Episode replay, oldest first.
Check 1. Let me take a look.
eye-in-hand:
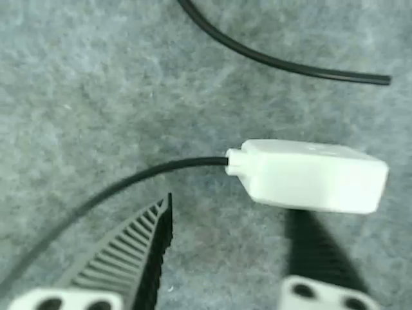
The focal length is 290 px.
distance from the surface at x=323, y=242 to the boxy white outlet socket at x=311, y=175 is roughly 22 mm
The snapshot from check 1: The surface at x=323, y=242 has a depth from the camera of 95 mm.
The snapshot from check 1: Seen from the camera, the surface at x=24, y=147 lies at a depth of 110 mm.
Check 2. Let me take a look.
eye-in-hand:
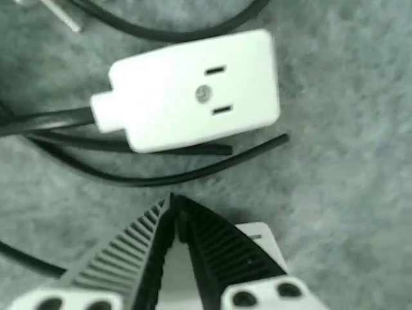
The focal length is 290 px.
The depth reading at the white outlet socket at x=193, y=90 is 86 mm.
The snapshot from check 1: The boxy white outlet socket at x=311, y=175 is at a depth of 101 mm.
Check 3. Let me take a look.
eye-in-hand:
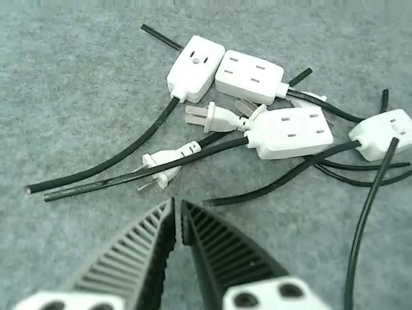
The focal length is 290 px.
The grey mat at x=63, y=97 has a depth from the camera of 219 mm.
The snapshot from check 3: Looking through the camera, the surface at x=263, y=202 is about 199 mm away.
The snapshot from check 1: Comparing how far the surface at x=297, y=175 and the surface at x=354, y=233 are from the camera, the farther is the surface at x=354, y=233.
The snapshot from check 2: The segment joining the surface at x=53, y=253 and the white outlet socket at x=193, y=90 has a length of 87 mm.
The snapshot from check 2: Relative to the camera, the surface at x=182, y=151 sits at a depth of 110 mm.
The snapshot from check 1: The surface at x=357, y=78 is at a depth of 130 mm.
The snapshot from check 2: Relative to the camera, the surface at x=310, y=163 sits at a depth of 125 mm.
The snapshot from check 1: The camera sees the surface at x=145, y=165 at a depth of 120 mm.
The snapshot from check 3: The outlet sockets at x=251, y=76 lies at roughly 226 mm from the camera.
